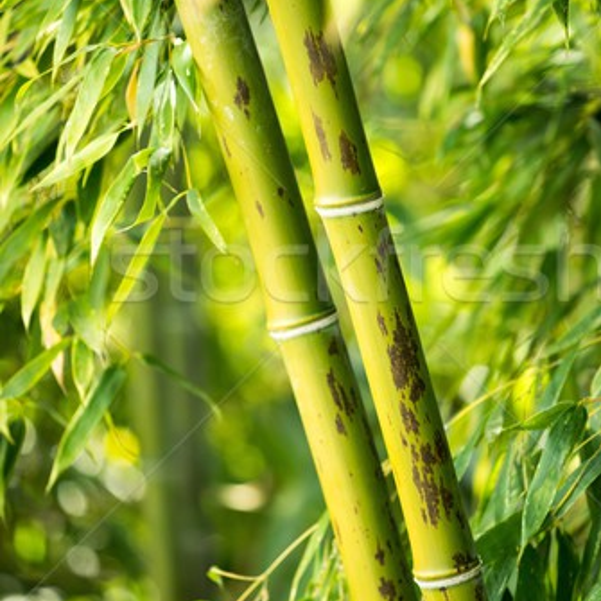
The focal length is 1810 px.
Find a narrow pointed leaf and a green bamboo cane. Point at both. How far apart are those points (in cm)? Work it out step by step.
Narrow pointed leaf: pixel (87, 420), depth ≈ 128.5 cm
Green bamboo cane: pixel (381, 314), depth ≈ 108.3 cm
Offset across the image ≈ 22.1 cm
Depth offset = 128.5 − 108.3 = 20.2 cm
Straight-line distance = √(offset across the image² + depth offset²) = √(22.1² + 20.2²) = 29.9 cm
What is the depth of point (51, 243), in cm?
128.2
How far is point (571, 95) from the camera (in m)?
1.521
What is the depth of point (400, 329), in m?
1.086
